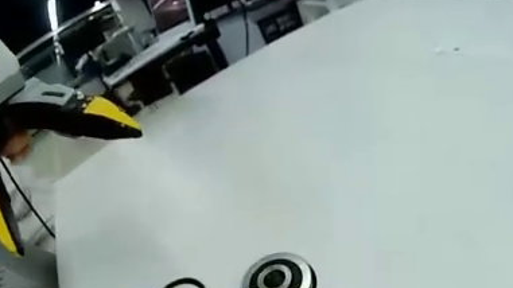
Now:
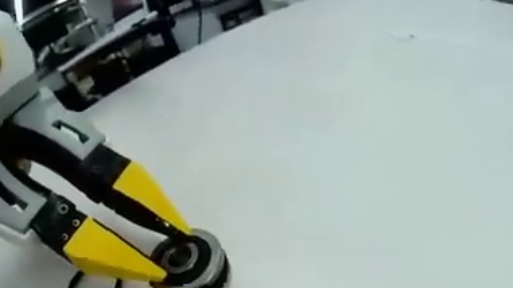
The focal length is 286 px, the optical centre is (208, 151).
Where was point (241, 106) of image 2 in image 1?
[302, 126]
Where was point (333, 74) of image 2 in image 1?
[385, 93]
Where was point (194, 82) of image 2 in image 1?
[250, 98]
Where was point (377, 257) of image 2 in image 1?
[432, 272]
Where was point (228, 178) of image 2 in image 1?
[299, 200]
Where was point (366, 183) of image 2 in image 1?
[422, 205]
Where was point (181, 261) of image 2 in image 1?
[276, 283]
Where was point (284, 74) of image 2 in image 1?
[339, 92]
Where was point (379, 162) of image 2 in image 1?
[432, 184]
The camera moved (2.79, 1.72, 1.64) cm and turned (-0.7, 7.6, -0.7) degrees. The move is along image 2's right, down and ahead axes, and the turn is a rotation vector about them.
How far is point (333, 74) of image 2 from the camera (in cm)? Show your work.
Match in image 1: (385, 93)
Lens distortion: too large to triangulate
Estimated depth ≈ 29.1 cm
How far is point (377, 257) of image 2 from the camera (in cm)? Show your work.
Match in image 1: (432, 272)
Lens distortion: too large to triangulate
Estimated depth ≈ 11.4 cm
